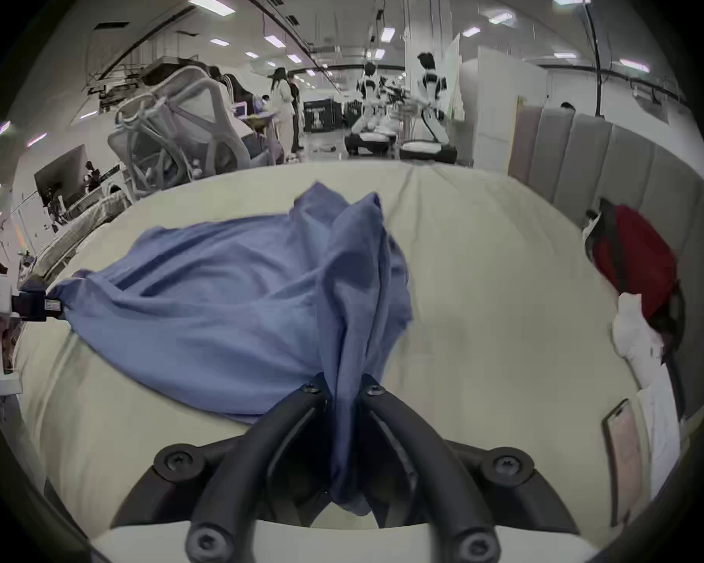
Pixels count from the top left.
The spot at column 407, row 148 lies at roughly 2249 millimetres from the camera.
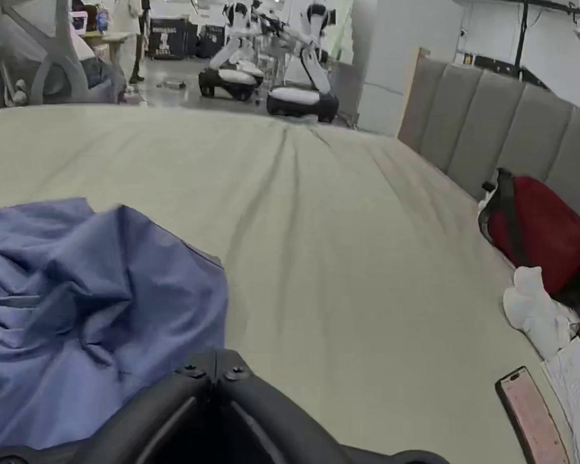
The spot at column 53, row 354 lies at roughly 161 millimetres from the camera.
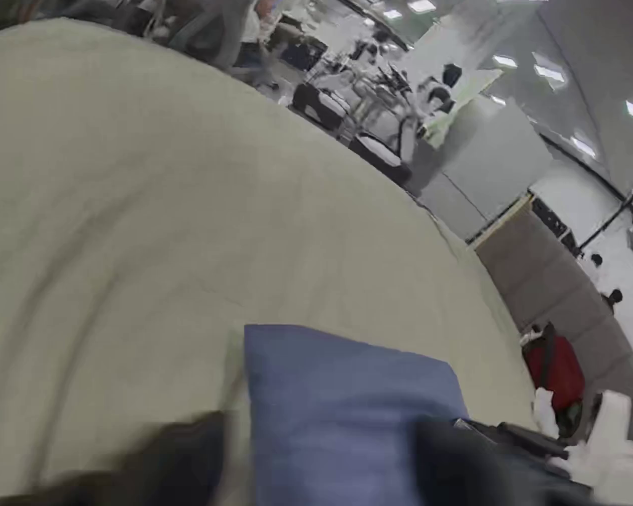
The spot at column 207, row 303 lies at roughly 202 millimetres from the camera.
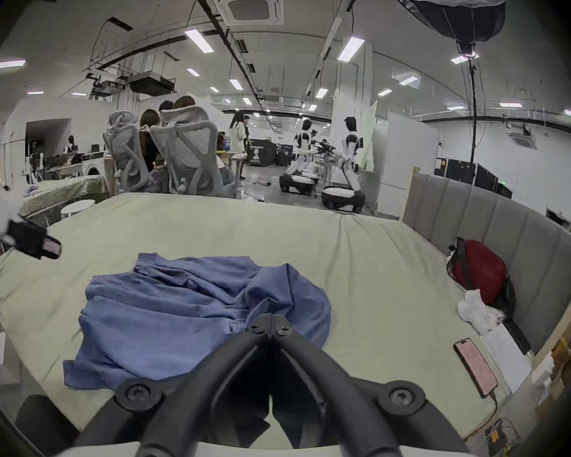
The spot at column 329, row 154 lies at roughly 3126 millimetres from the camera.
